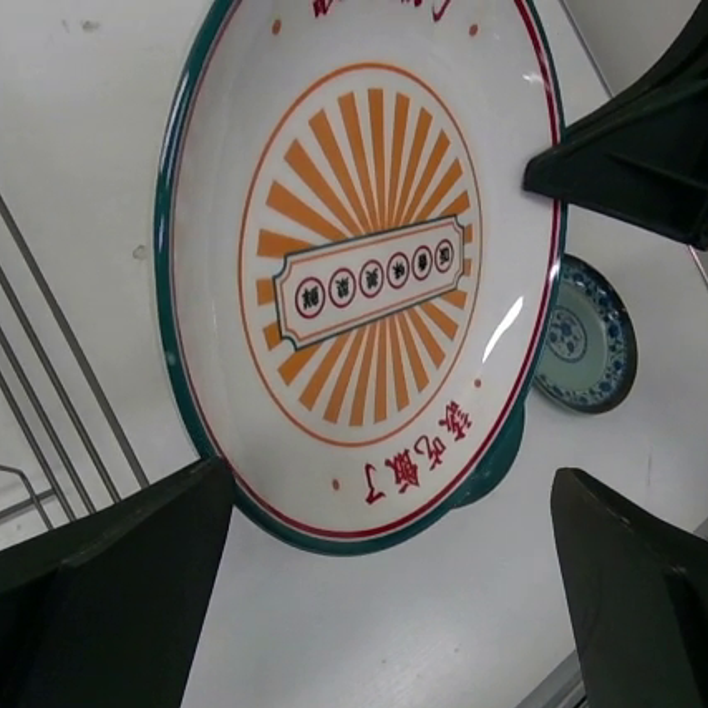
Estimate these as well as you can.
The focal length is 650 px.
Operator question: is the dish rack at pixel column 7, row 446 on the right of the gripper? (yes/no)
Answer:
no
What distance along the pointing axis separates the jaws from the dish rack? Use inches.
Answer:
5 inches
